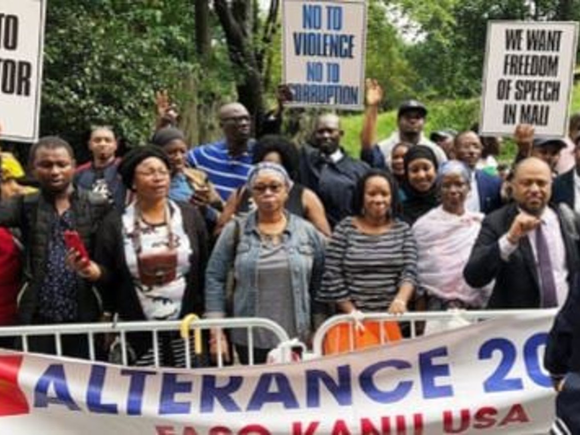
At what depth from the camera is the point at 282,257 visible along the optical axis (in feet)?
16.9

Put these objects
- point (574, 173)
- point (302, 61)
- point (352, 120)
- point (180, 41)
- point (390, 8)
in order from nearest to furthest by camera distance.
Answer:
point (574, 173), point (302, 61), point (180, 41), point (390, 8), point (352, 120)

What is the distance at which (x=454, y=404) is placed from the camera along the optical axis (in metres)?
4.80

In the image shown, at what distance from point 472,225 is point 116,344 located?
202 cm

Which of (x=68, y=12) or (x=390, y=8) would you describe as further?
(x=390, y=8)

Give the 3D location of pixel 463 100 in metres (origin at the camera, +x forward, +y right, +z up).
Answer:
(29.34, 5.04, 3.38)

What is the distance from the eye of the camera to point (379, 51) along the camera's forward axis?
2232cm

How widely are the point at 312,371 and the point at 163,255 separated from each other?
0.98m

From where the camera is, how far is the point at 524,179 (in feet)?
16.9

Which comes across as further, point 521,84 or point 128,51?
point 128,51

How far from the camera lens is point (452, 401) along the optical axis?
15.8ft

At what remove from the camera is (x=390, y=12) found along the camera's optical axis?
18.6 metres

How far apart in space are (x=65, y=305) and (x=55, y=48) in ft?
23.3

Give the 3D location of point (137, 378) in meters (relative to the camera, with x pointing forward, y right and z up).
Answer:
(4.67, -0.70, -0.74)

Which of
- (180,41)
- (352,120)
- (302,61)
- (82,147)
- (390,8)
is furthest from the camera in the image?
(352,120)

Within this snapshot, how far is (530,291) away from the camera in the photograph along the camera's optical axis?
5101 mm

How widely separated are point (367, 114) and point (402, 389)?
2936mm

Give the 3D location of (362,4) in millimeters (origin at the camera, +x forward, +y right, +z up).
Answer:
(7459, 532, 1569)

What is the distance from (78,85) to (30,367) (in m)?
7.65

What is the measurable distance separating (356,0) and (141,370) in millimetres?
3914

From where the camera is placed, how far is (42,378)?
464 cm

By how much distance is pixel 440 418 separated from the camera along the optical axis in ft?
15.6

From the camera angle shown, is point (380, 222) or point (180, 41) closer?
point (380, 222)
